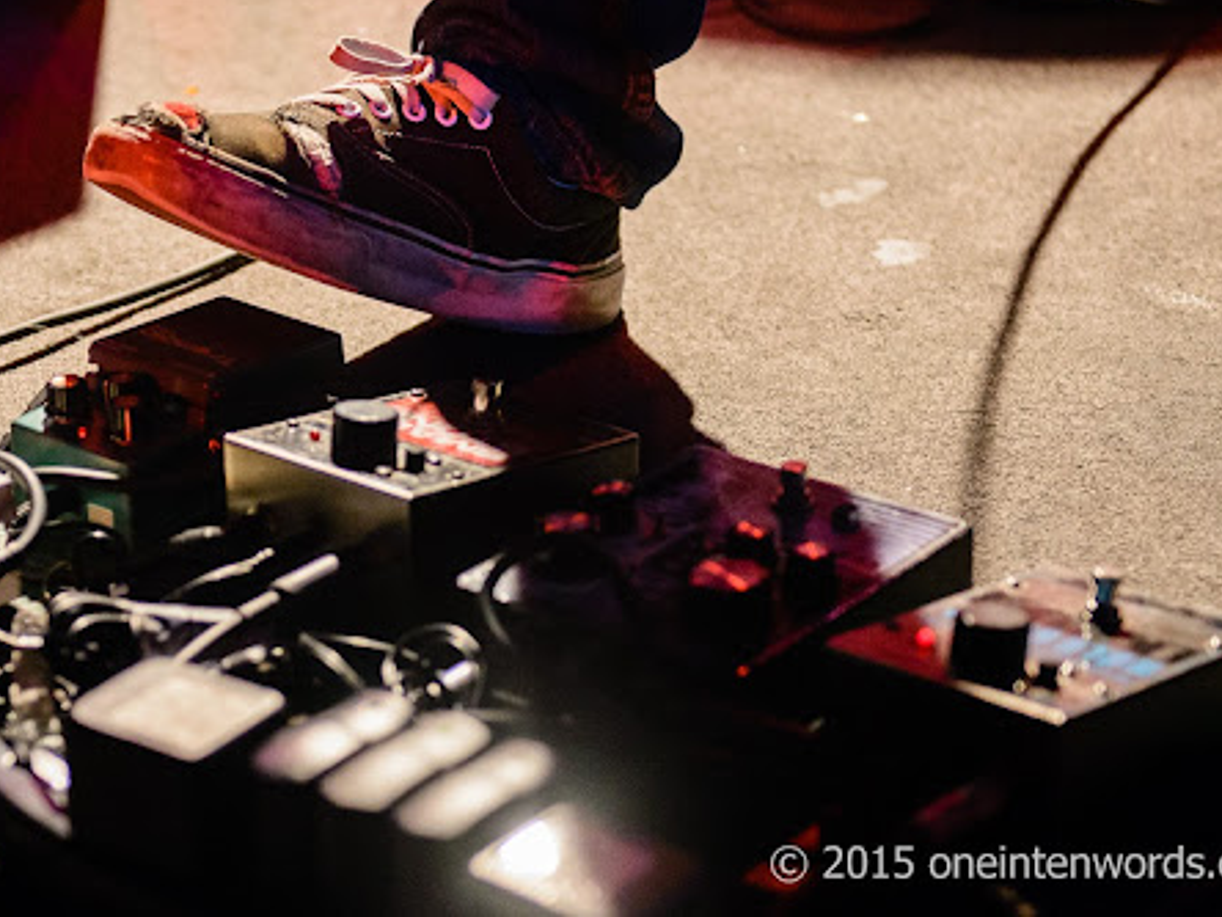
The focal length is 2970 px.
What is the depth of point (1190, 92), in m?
1.974
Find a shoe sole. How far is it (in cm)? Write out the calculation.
Pixel: (345, 240)
Edges: (86, 158), (615, 318)
Size in the image = √((615 - 86)² + (318 - 158)²) = 553 px
Physical size ≈ 29.2 cm
Distance from the camera = focal length × physical size / size in the image = 2970 × 29.2 / 553 = 156.8 cm
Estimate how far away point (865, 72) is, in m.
2.055
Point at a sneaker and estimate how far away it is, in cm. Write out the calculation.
Pixel: (383, 194)
Edges: (103, 128), (620, 254)
Size in the image = √((620 - 103)² + (254 - 128)²) = 532 px
Physical size ≈ 28.3 cm
Distance from the camera = focal length × physical size / size in the image = 2970 × 28.3 / 532 = 158.0 cm
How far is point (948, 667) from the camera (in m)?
1.131
